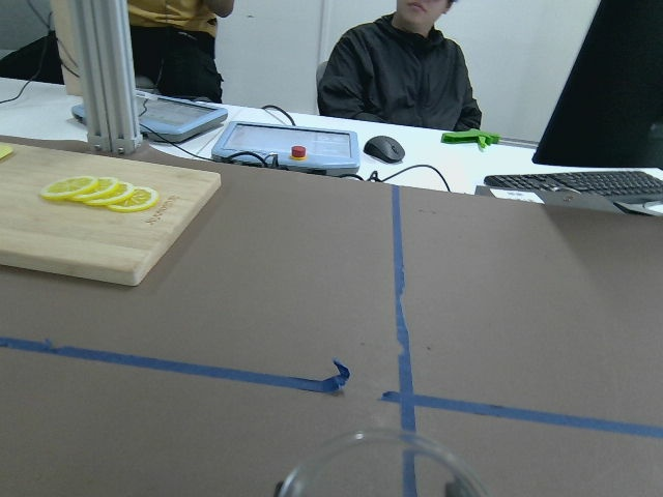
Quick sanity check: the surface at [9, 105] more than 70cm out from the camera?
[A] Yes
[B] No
A
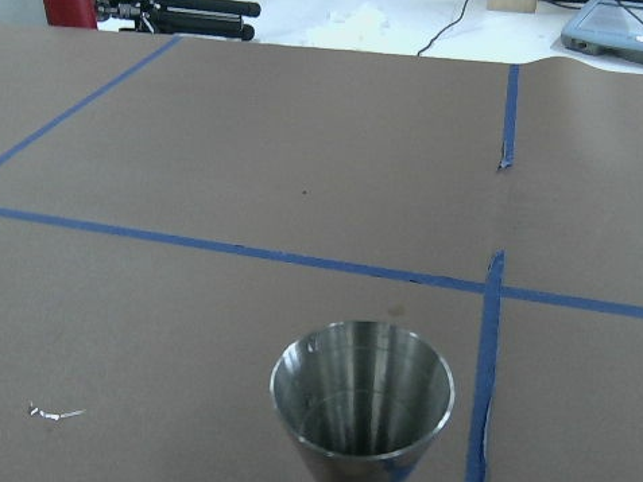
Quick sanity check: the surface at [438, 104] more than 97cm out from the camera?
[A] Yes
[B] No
B
